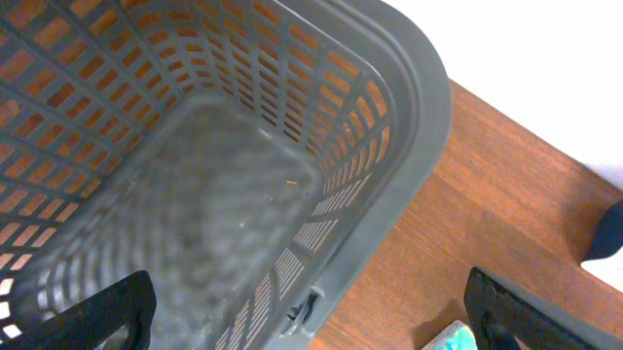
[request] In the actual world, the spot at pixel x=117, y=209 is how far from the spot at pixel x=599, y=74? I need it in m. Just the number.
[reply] 0.605
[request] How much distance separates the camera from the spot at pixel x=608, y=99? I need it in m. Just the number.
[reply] 0.381
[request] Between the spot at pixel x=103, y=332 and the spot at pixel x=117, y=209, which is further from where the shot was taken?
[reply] spot at pixel x=117, y=209
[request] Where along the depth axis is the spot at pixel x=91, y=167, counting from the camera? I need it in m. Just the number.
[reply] 0.361
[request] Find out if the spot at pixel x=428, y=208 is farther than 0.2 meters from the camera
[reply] yes
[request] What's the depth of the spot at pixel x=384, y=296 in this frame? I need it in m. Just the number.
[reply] 0.421
